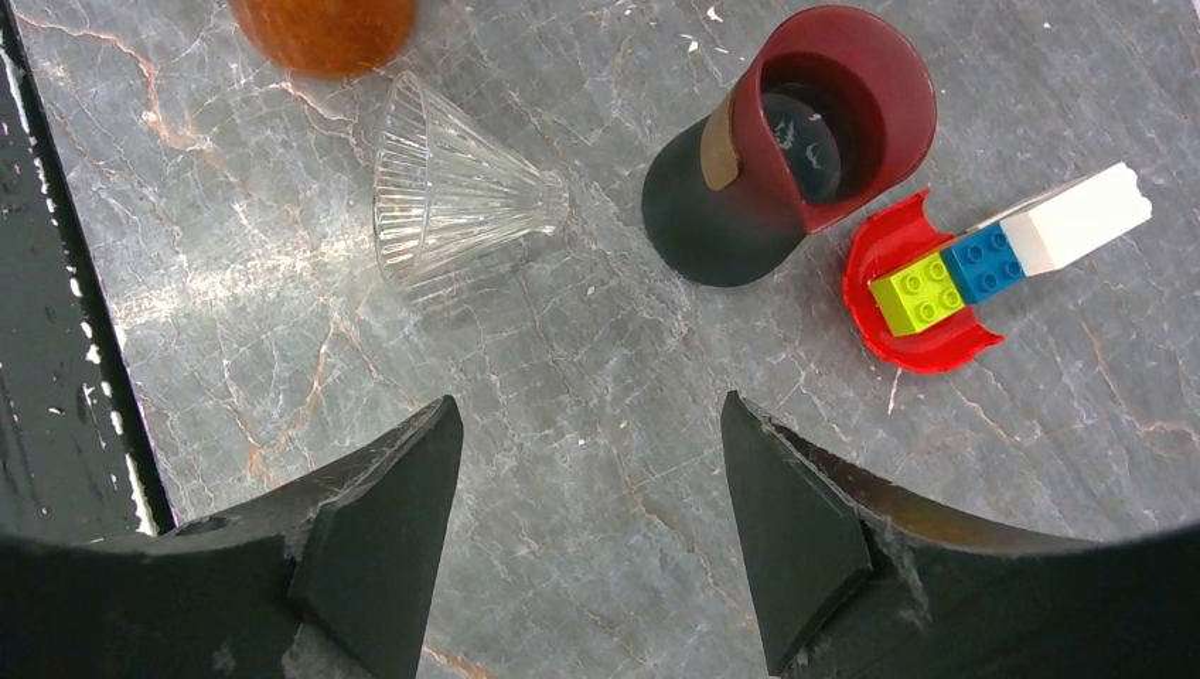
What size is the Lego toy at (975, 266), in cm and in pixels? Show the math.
Actual size ≈ 3.5 cm
Endpoints: (952, 279), (1011, 248)
Size in the image = √((1011 - 952)² + (279 - 248)²) = 67 px
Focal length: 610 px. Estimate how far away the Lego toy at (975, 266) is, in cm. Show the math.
Distance = focal length · actual size / size in the image = 610 · 3.5 / 67 = 31.9 cm
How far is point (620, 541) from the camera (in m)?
0.318
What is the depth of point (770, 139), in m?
0.216
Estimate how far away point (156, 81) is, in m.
0.302
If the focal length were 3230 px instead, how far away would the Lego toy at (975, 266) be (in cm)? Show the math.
Distance = focal length · actual size / size in the image = 3230 · 3.5 / 67 = 168.7 cm
